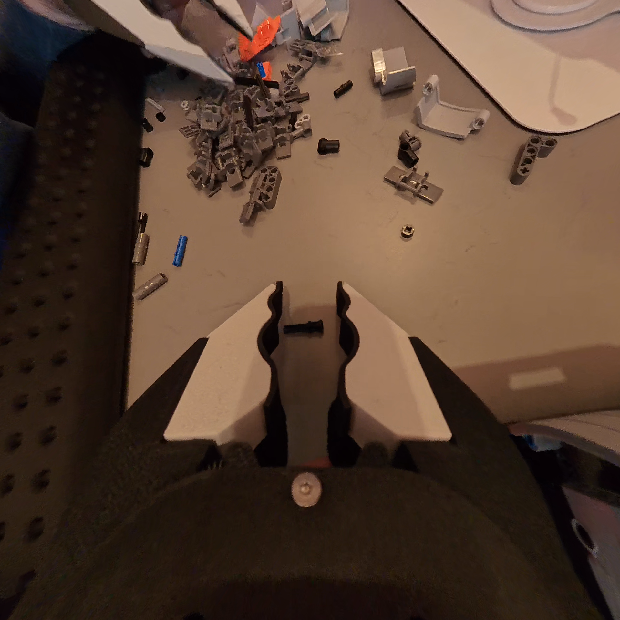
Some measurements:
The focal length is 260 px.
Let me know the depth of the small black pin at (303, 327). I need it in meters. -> Around 0.154 m
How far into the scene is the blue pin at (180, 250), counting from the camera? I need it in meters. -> Around 0.187 m
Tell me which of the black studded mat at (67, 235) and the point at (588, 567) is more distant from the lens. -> The black studded mat at (67, 235)
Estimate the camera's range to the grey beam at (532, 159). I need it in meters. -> Around 0.156 m
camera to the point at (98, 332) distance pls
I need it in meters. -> Around 0.164 m
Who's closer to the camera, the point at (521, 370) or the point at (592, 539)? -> The point at (592, 539)
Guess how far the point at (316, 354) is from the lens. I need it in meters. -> Around 0.153 m
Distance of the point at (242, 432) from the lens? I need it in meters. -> Around 0.066 m
